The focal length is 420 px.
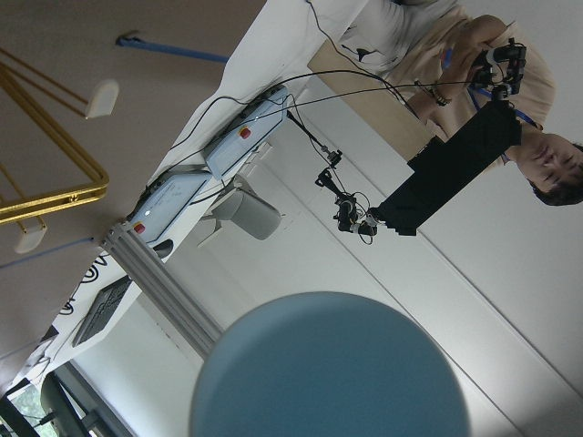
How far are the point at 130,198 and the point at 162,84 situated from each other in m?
0.280

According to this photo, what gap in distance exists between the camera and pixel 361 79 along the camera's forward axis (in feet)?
3.818

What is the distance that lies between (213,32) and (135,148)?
207 millimetres

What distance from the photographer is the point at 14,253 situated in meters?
0.608

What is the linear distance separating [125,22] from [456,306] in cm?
254.0

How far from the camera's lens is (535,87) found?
1.498 m

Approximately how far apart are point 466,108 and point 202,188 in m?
0.959

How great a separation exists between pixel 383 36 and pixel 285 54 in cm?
50.4

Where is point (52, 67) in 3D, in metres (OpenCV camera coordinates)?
(-0.229, -0.146, 0.403)

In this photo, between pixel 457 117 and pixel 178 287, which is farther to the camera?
pixel 457 117

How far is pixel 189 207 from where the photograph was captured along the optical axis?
132.7 centimetres

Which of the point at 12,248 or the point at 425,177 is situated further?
the point at 425,177

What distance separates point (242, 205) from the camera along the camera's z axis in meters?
2.362

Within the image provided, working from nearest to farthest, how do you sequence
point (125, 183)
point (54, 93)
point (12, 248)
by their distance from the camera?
point (54, 93) < point (12, 248) < point (125, 183)

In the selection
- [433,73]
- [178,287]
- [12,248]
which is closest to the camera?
[12,248]

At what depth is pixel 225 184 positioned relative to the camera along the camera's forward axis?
146.2 centimetres

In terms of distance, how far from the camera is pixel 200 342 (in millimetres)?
767

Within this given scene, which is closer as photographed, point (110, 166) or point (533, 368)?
point (110, 166)

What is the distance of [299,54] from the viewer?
43.14 inches

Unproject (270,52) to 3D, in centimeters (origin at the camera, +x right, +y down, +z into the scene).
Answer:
(-4.8, -38.1, 95.9)

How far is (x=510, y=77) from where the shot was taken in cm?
121.6

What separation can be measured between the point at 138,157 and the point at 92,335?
4.254 ft

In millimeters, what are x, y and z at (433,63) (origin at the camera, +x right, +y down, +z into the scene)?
(487, -540, 1453)
